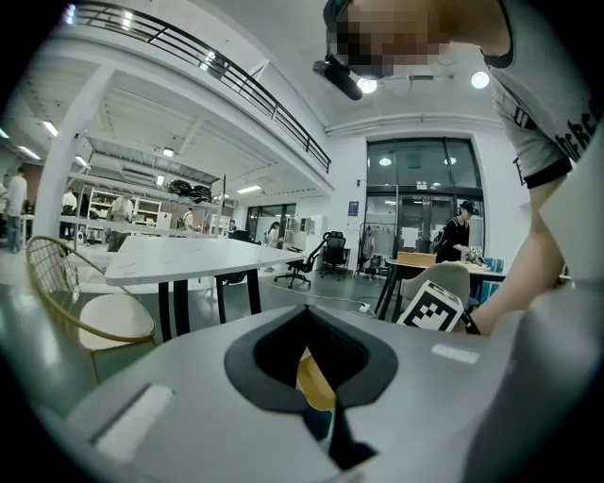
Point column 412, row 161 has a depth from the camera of 3.29 m.
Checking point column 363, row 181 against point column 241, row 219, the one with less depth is point column 363, row 181.
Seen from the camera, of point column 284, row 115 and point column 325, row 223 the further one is point column 325, row 223.
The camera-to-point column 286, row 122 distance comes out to 2.62 m.
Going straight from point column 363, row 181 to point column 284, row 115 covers 2.72 m.
